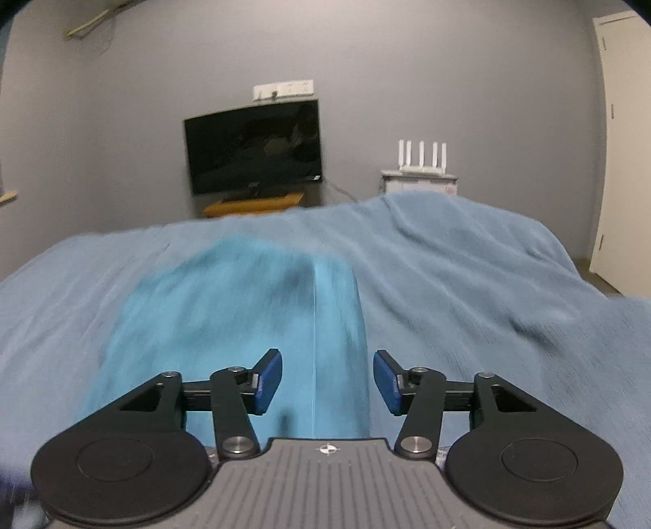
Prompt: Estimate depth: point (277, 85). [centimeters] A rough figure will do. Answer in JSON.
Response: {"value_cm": 153}

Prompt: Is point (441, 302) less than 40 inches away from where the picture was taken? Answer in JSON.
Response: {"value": true}

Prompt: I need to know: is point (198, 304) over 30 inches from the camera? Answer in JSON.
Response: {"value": false}

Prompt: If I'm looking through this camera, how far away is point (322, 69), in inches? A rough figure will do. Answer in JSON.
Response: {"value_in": 58}

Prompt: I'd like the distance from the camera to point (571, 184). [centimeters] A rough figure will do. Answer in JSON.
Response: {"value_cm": 166}

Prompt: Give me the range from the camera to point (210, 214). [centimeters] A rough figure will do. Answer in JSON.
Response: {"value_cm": 150}

